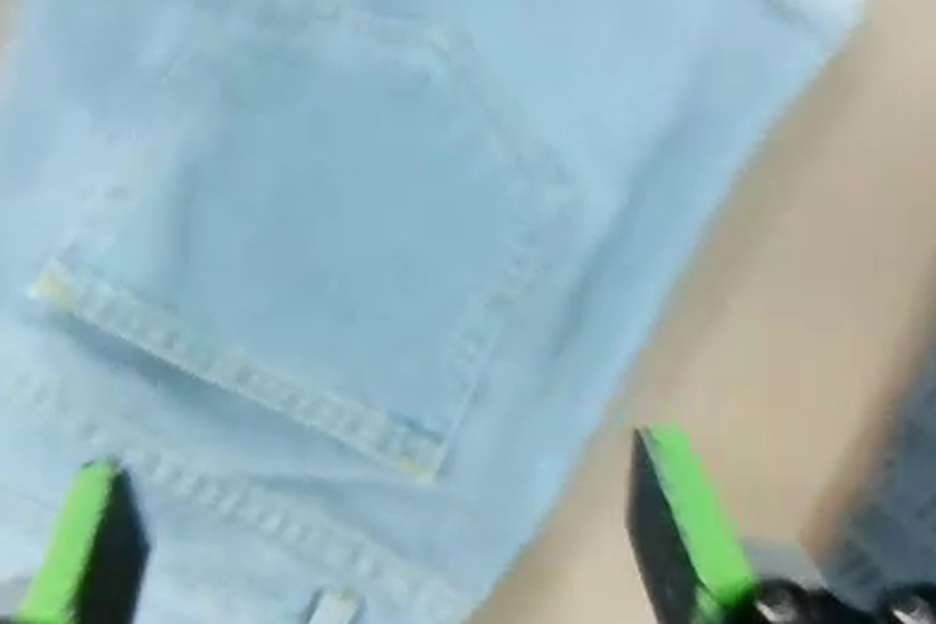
If you had to point to where the back pocket is, would you point right or left of centre? left
If you covered the right half of this photo with your hand, would most of the back pocket still be visible? yes
